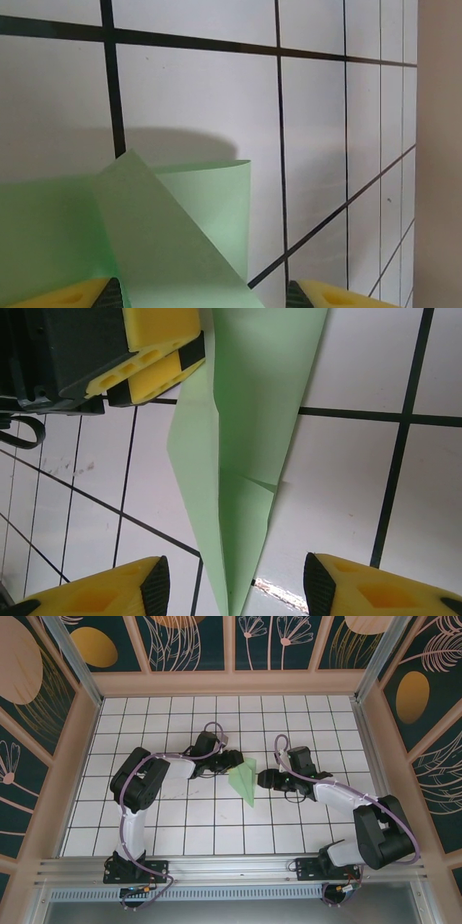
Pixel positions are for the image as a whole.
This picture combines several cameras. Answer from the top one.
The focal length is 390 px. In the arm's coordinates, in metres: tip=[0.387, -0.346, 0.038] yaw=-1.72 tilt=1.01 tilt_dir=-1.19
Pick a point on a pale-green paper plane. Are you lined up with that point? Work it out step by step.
Pale-green paper plane: at (180, 251)
Where the gripper would land if lowered vertically: (203, 296)
Gap right in the image ≈ -0.005 m
Gap up in the image ≈ 0.011 m
Image right, in the arm's axes = (cos(yaw), sin(yaw)) = (cos(-1.72), sin(-1.72)) = (-0.149, -0.989)
Image up, in the arm's axes = (-sin(yaw), cos(yaw)) = (0.989, -0.149)
Move = gap right × image right + gap up × image up = -0.005 × (-0.149, -0.989) + 0.011 × (0.989, -0.149) = (0.012, 0.003) m
Goal = tip + move = (0.387, -0.346) + (0.012, 0.003) = (0.399, -0.343) m
Distance to move = √(0.012² + 0.003²) = 0.012 m
Lined up (within 0.02 m)? 0.012 < 0.02, so yes
